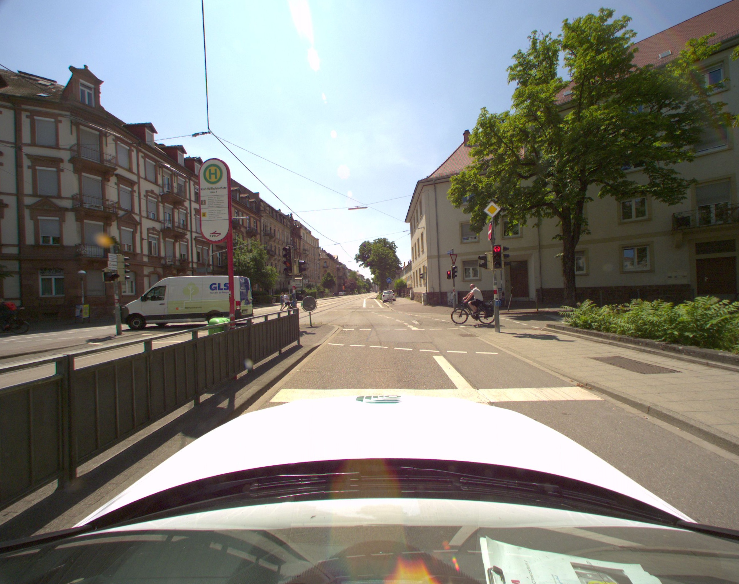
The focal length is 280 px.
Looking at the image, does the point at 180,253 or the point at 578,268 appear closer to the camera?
the point at 578,268

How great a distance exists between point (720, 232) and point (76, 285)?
136ft

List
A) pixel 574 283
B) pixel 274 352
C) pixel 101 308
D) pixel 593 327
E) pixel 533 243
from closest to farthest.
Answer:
1. pixel 274 352
2. pixel 593 327
3. pixel 574 283
4. pixel 533 243
5. pixel 101 308

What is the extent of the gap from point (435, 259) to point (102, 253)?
88.7 feet

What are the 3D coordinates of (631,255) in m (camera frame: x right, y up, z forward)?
(16.12, 2.17, 17.37)

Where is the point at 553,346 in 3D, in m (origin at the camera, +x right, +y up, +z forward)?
(4.57, -1.40, 7.06)

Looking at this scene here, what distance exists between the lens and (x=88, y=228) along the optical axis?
2162 cm

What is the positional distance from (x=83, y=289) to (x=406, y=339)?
26.4 metres

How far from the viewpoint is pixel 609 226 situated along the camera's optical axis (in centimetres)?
1758

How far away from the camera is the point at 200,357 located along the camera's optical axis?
3.64m

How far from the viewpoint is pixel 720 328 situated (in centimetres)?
541

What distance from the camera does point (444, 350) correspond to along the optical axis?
7.15 meters

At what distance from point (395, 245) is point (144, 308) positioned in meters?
54.0

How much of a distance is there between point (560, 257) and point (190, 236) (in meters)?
36.9

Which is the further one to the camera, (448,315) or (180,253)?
(180,253)

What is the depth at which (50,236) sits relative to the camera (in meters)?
20.4

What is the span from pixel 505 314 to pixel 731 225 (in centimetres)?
1143

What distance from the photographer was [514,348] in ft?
23.4

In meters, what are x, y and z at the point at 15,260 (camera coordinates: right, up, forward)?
(-25.43, 2.07, 19.59)

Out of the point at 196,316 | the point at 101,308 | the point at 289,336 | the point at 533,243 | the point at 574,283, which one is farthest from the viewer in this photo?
the point at 101,308

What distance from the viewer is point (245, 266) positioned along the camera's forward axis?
35.2m

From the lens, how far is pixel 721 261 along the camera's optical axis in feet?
48.4

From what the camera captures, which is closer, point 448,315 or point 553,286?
point 448,315
